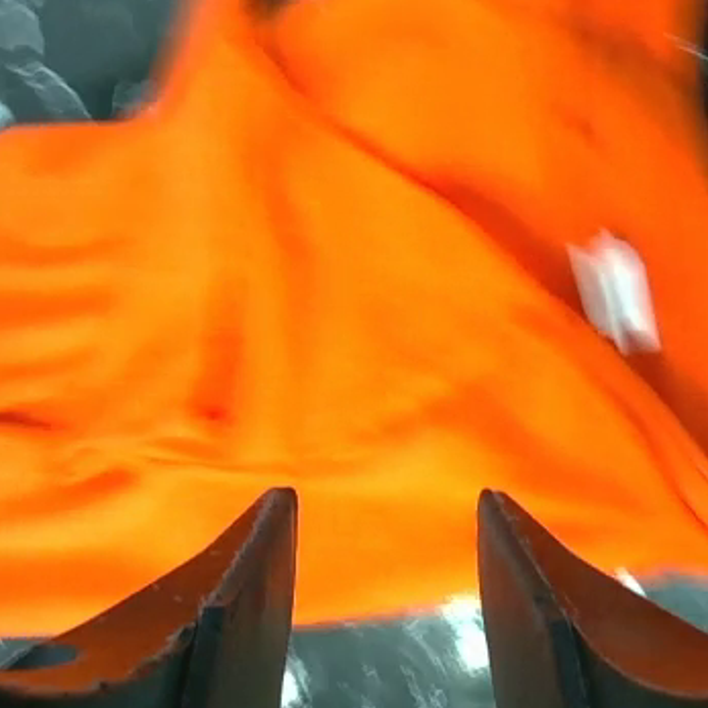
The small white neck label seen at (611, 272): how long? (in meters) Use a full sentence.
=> The longest side of the small white neck label seen at (611, 272) is approximately 0.035 m.
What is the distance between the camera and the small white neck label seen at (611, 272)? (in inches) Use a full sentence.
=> The small white neck label seen at (611, 272) lies at roughly 9.2 in from the camera.
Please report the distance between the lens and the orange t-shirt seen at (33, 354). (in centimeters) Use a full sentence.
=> The distance from the camera to the orange t-shirt seen at (33, 354) is 31.0 cm.
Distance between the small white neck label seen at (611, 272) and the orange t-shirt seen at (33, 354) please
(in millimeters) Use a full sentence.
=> The actual distance between the small white neck label seen at (611, 272) and the orange t-shirt seen at (33, 354) is close to 219 mm.
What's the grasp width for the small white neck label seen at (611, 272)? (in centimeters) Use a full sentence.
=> The breadth of the small white neck label seen at (611, 272) is about 1.9 cm.
